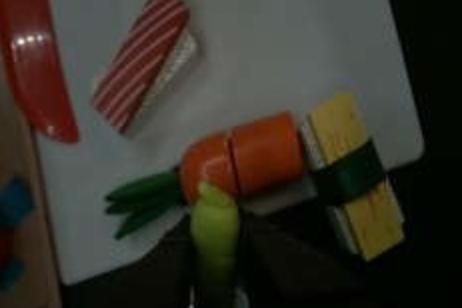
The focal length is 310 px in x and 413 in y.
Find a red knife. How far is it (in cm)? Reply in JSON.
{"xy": [23, 7], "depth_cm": 24.5}
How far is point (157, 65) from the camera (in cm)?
21.0
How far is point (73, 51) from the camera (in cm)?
24.6
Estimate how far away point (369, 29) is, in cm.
22.8
